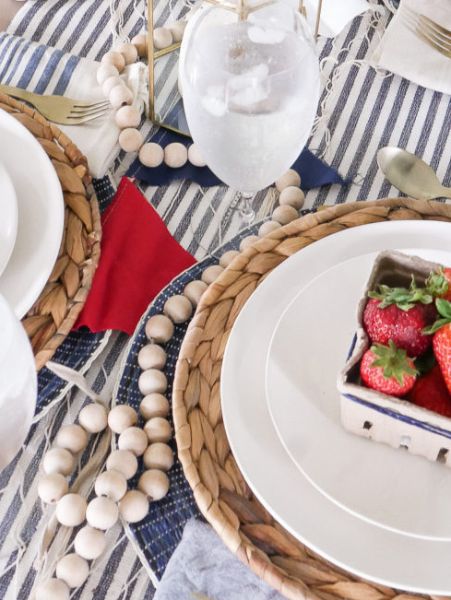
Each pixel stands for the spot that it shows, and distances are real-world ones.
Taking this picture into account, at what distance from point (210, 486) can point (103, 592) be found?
97 mm

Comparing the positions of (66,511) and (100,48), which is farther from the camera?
(100,48)

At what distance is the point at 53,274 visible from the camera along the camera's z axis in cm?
80

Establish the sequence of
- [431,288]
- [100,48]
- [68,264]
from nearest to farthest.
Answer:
[431,288], [68,264], [100,48]

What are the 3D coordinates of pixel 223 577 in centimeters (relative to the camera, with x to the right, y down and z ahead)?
(0, 18, 69)

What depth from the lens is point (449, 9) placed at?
3.31ft

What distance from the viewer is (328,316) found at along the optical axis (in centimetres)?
75

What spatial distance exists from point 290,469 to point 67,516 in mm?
152

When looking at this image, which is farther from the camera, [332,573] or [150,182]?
[150,182]

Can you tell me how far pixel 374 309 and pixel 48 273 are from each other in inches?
9.8

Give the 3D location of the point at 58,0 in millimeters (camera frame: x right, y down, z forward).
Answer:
(-167, -298, 1021)

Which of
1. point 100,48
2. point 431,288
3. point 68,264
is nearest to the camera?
point 431,288

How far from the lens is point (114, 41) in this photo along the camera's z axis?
39.3 inches

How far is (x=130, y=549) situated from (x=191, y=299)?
0.19m

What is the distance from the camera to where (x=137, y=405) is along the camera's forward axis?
0.76 m

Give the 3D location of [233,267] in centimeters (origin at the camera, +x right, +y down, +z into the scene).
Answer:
(1, -2, 79)

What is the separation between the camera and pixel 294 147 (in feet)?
2.54

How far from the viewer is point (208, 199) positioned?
91cm

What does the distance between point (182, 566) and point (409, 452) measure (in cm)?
16

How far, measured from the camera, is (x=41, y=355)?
76 centimetres

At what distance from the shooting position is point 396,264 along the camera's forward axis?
699 mm

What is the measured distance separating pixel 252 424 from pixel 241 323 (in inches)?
3.1

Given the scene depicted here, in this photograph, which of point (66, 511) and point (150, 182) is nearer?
point (66, 511)
